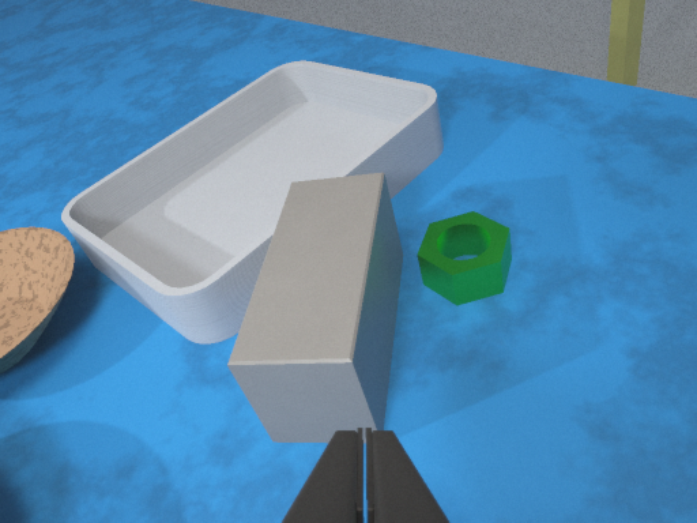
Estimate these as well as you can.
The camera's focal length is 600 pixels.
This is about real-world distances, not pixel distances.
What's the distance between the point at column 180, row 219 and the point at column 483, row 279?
7.8 inches.
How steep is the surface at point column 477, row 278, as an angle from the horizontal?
90°.
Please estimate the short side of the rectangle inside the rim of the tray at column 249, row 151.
5.4 inches.
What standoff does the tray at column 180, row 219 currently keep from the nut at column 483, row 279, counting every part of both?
2.0 inches.
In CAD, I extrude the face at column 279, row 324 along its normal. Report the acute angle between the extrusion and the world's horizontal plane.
90°.
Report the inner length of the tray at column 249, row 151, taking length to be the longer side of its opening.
7.6 inches.
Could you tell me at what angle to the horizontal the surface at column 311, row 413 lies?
90°.
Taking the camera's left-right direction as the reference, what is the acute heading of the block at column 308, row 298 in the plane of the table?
82°.
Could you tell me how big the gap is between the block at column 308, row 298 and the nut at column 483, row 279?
0.4 inches.
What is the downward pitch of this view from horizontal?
41°.
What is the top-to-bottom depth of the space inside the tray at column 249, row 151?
1.2 inches.
